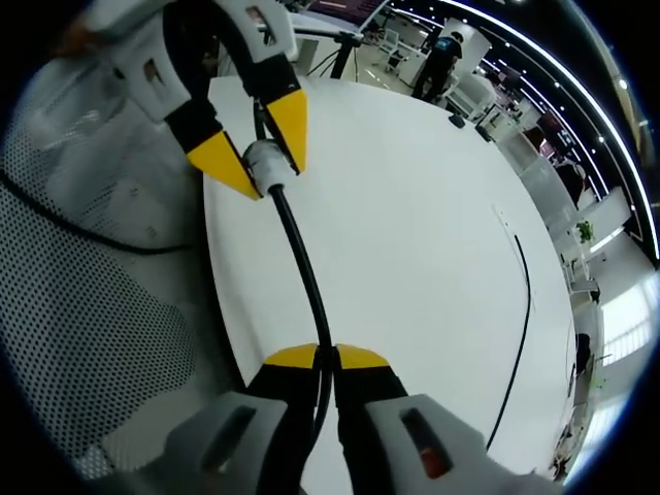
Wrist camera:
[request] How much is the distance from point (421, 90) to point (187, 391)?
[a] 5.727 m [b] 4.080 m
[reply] [b]
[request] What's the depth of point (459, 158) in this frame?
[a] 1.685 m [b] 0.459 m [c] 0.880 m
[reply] [b]
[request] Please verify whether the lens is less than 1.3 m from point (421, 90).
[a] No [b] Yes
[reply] [a]
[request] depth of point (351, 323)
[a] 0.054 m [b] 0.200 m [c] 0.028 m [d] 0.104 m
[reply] [b]
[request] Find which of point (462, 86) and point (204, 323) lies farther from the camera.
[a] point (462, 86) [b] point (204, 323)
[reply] [a]
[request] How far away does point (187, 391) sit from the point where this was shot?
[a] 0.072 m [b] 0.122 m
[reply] [b]
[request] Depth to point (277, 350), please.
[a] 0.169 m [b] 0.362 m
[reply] [a]
